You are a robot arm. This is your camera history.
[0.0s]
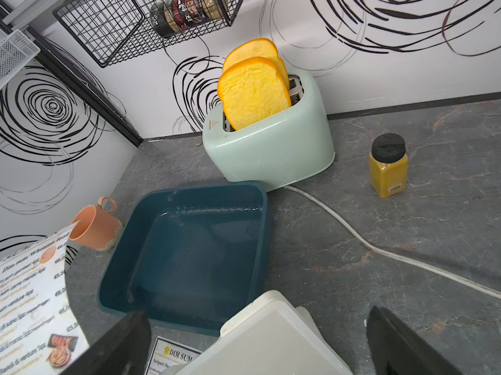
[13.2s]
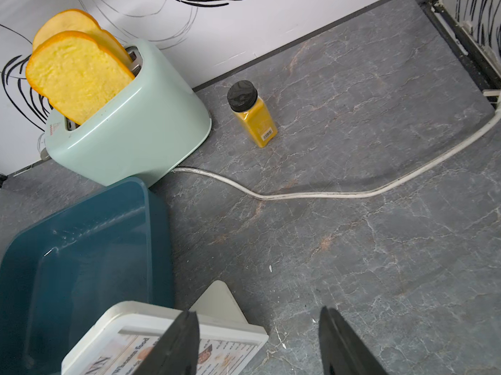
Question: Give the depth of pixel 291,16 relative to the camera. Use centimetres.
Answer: 45.9 centimeters.

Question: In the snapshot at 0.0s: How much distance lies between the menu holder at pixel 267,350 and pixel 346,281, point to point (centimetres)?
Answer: 20.0 centimeters.

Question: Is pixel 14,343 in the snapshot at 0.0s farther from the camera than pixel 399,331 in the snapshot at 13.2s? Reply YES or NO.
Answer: NO.

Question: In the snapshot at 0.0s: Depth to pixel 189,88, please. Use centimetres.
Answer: 67.7 centimeters.

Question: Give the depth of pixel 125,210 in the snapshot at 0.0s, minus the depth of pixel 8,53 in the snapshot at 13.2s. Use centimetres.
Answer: 23.4 centimeters.

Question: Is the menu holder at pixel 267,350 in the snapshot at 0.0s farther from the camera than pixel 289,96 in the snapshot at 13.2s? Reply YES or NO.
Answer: NO.

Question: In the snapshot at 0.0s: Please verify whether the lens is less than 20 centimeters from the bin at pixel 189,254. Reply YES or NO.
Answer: NO.

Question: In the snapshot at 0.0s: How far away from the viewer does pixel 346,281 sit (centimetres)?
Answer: 36.9 centimeters.

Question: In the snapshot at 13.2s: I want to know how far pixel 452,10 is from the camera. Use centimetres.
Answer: 41.1 centimeters.

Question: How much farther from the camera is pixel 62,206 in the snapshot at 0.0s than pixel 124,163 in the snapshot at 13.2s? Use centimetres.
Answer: 34.3 centimeters.

